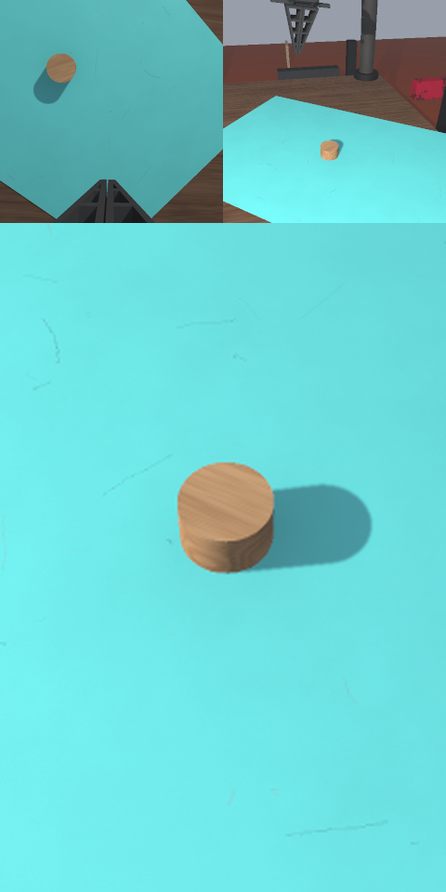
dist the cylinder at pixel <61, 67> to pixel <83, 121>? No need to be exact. Just about 0.09 m.
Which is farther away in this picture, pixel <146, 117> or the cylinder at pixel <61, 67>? Pixel <146, 117>, by depth.
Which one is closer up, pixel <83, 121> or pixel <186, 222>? It's pixel <83, 121>.
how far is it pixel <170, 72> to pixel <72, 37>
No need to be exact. It comes to 0.15 m.
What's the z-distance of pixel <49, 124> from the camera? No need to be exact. Maybe 0.35 m.
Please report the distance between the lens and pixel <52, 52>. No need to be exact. I'd say 0.32 m.
